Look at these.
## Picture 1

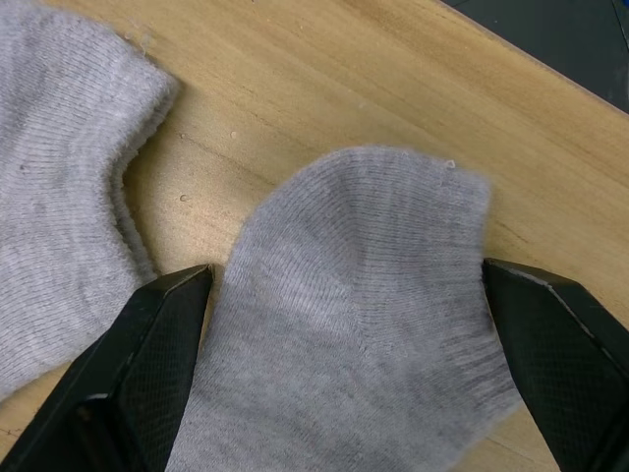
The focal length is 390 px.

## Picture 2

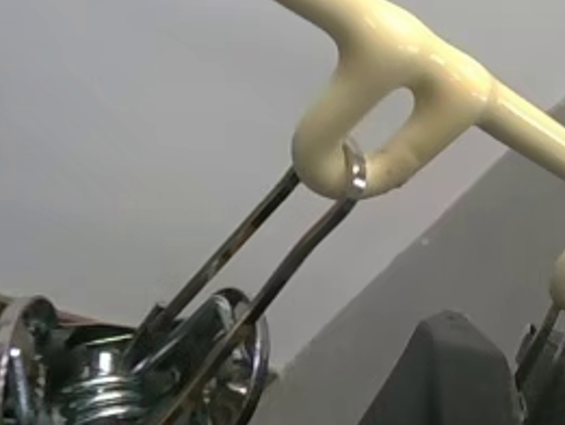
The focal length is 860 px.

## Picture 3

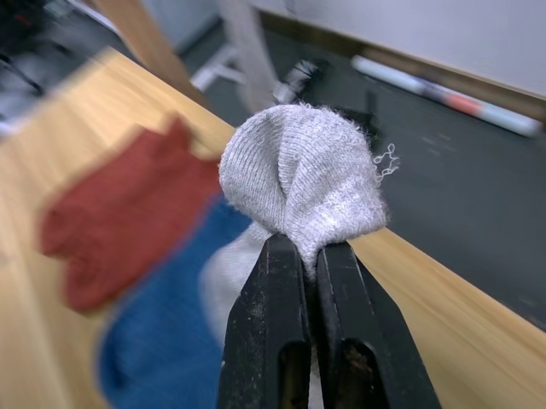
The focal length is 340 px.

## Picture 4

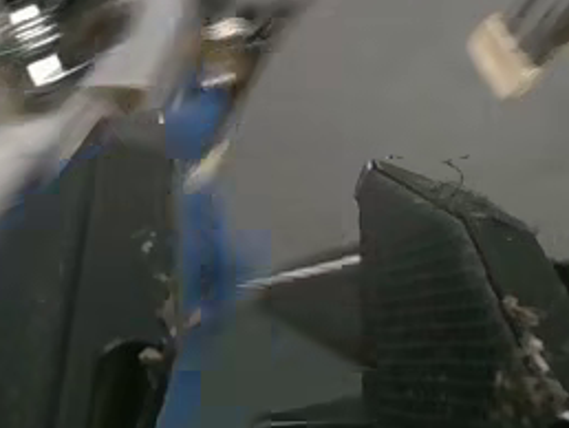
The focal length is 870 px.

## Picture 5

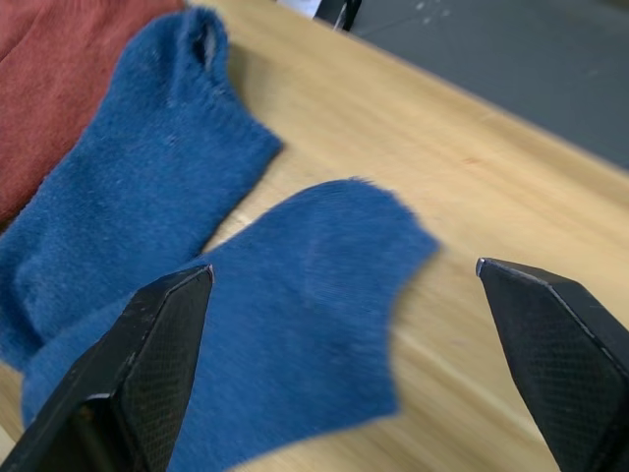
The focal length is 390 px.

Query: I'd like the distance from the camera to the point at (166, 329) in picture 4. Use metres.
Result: 0.071 metres
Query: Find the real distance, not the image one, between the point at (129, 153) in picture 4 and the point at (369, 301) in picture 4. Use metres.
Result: 0.033 metres
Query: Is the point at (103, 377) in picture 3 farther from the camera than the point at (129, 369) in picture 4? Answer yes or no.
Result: yes
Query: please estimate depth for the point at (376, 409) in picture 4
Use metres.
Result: 0.092 metres
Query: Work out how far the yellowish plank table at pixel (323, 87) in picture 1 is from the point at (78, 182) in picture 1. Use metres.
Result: 0.066 metres
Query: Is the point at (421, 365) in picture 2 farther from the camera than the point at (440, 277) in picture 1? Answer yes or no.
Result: no
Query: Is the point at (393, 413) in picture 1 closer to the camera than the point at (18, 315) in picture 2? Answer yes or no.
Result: yes
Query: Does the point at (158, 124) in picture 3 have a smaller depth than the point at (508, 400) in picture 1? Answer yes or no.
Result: no
